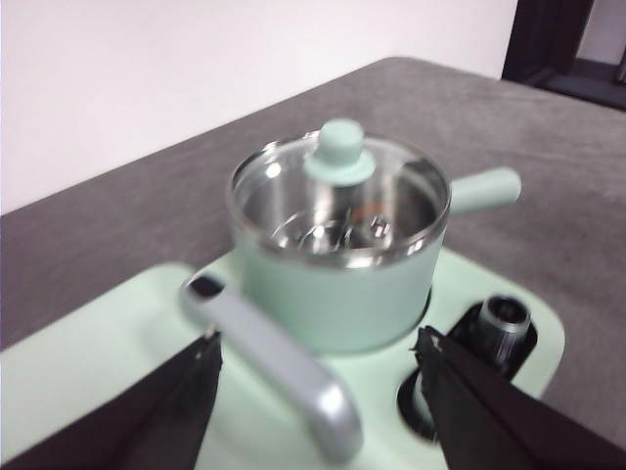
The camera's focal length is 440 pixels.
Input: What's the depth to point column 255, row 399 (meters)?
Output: 0.253 meters
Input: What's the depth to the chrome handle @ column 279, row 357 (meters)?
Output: 0.232 meters
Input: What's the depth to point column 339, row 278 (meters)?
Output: 0.268 meters
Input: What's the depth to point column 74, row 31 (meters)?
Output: 0.517 meters
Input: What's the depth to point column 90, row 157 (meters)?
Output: 0.596 meters
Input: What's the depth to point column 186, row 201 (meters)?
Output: 0.560 meters
